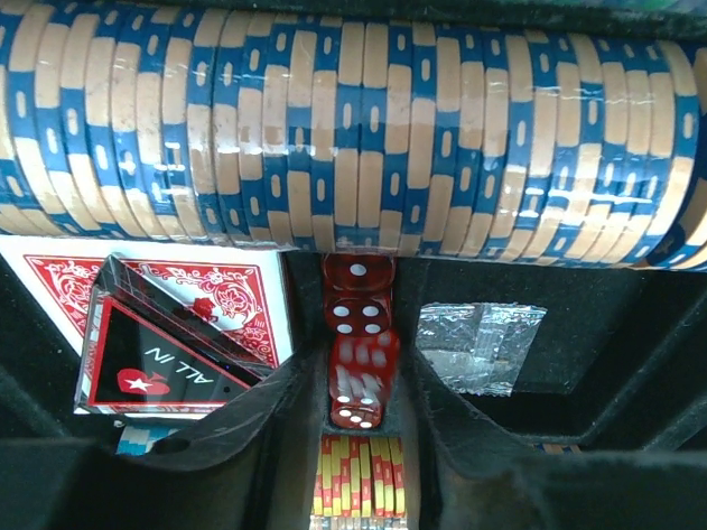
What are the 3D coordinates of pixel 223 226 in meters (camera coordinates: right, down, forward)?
(-0.020, -0.006, 0.075)

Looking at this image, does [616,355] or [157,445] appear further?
[616,355]

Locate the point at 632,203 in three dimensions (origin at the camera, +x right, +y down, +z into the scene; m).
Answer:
(0.040, -0.009, 0.066)

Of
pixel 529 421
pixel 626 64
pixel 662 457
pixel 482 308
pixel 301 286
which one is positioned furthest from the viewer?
pixel 529 421

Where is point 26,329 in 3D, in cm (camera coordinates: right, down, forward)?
(-8.8, 1.7, 13.4)

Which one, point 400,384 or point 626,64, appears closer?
point 626,64

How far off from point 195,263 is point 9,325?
0.184 feet

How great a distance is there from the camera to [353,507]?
0.178 m

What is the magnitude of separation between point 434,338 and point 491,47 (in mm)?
108

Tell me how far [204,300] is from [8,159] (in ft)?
0.199

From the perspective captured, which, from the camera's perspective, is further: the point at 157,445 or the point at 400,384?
the point at 400,384

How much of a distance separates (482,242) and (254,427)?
0.050 metres

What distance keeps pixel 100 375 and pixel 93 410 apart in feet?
0.073

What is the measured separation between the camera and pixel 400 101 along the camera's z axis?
64 millimetres

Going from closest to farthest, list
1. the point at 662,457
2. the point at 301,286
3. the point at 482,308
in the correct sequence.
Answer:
the point at 662,457
the point at 301,286
the point at 482,308

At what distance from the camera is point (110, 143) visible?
0.068 m

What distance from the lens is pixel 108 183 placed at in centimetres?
7.1

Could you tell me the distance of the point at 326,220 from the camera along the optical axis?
72mm

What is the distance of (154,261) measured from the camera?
11.4 centimetres

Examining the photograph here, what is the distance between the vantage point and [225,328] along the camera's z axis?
133mm

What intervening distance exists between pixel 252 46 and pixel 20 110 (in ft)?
0.104

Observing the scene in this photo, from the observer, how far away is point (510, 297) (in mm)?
143

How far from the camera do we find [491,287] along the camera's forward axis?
140 mm
